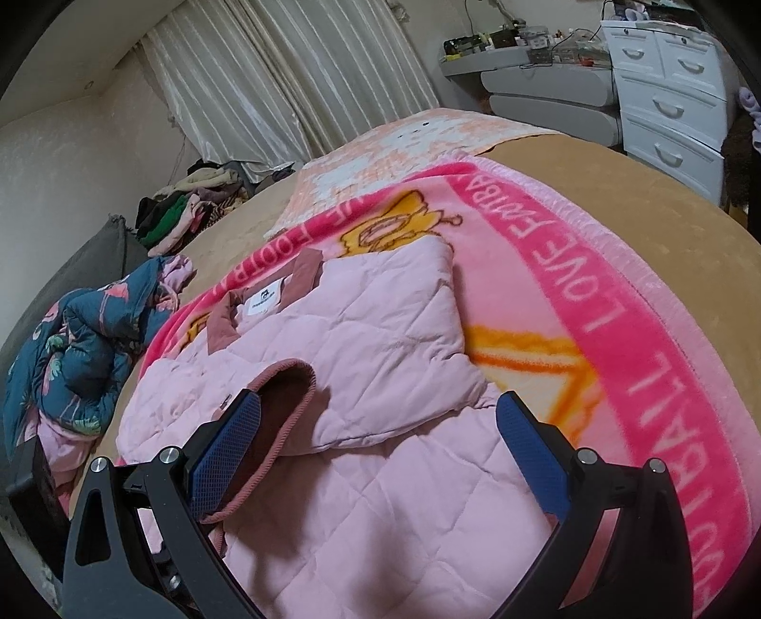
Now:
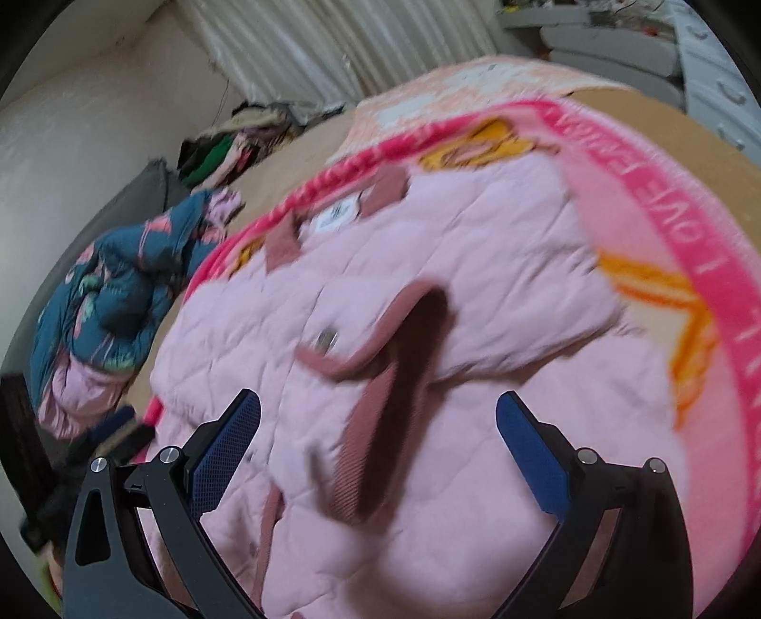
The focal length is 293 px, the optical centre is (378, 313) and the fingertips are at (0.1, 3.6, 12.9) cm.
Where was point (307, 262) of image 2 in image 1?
[237, 347]
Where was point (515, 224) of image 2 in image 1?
[385, 319]
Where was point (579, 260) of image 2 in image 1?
[441, 346]
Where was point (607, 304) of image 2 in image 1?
[459, 386]
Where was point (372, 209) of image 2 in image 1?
[290, 297]
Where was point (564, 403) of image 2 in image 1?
[416, 472]
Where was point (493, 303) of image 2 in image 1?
[357, 392]
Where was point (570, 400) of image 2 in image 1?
[425, 470]
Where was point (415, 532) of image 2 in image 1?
[314, 565]
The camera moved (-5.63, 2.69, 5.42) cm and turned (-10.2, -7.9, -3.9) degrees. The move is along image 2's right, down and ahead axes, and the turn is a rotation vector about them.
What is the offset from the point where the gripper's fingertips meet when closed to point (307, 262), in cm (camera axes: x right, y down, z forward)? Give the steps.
Match in image 1: (237, 347)
Lens distortion: too large to triangulate
Depth by eye ≈ 29.6 cm
Right of the camera ≈ -7.4 cm
Down from the camera ≈ -5.3 cm
From the fingertips = (right, down, depth) - fingertips = (-7.4, -5.3, 29.6) - (0.1, 3.6, 12.9) = (-7.5, -8.9, 16.7) cm
Between the fingers? no
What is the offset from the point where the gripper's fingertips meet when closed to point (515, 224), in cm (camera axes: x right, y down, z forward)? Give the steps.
Match in image 1: (385, 319)
Lens distortion: too large to triangulate
Depth by eye ≈ 18.4 cm
Right of the camera ≈ 9.7 cm
Down from the camera ≈ -6.3 cm
From the fingertips = (right, down, depth) - fingertips = (9.7, -6.3, 18.4) - (0.1, 3.6, 12.9) = (9.6, -9.9, 5.5) cm
Between the fingers? no
